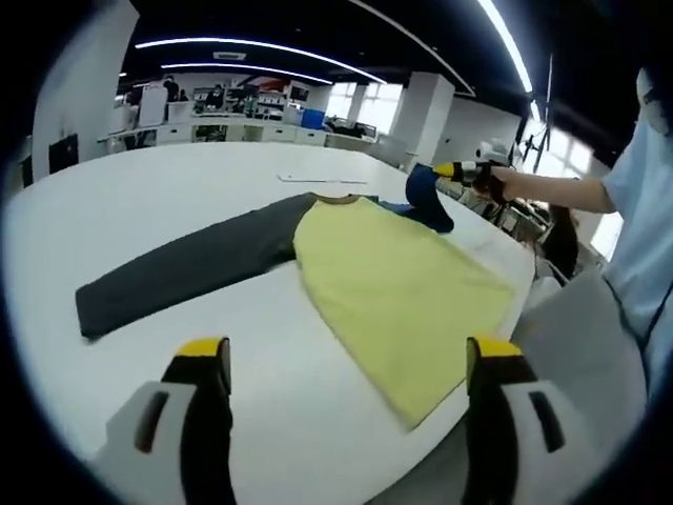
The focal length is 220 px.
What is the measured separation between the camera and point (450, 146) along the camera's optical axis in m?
4.378

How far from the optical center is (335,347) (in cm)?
18.8

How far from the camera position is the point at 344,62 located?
13.014 ft

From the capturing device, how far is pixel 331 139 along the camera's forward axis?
103.04 inches

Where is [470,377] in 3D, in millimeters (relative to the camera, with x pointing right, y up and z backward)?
(60, -63, -82)

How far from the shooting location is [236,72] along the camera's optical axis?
159.54 inches

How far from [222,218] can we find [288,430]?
311 mm

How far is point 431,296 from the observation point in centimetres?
28.3

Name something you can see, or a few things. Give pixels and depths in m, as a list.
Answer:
- white worktop (210, 168): 0.500 m

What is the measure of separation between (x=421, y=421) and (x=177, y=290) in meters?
0.264

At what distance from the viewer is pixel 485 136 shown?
3.703m

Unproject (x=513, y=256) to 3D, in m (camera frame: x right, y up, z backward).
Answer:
(0.507, -0.027, -0.533)

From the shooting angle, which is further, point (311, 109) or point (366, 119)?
point (366, 119)

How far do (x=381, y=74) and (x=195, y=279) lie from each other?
20.380ft

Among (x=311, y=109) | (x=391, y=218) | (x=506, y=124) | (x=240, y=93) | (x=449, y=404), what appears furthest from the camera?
(x=240, y=93)

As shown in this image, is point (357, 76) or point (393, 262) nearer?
point (393, 262)

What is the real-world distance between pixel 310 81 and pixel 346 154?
6.766m

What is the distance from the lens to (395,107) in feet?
15.683
